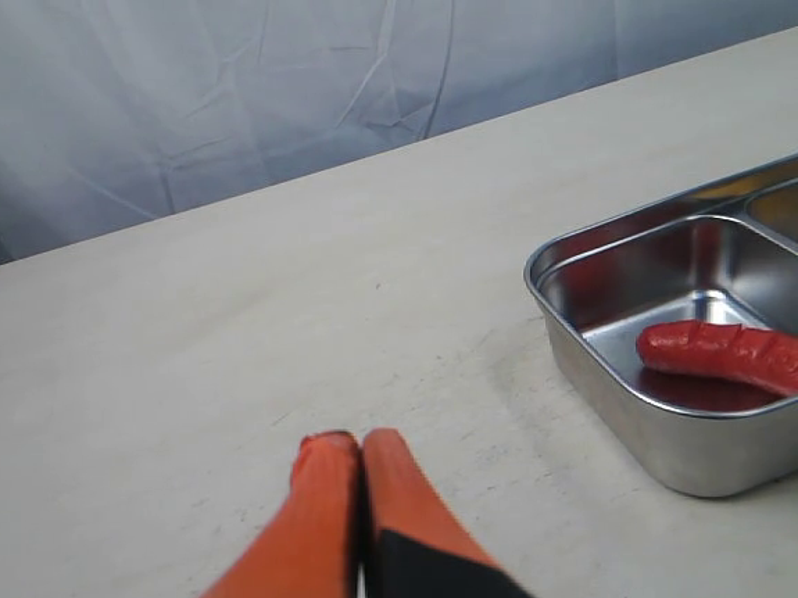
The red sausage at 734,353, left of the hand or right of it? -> right
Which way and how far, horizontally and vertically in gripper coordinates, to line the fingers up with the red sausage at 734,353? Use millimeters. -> right 181, down 67
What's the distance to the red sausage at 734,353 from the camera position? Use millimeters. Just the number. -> 330
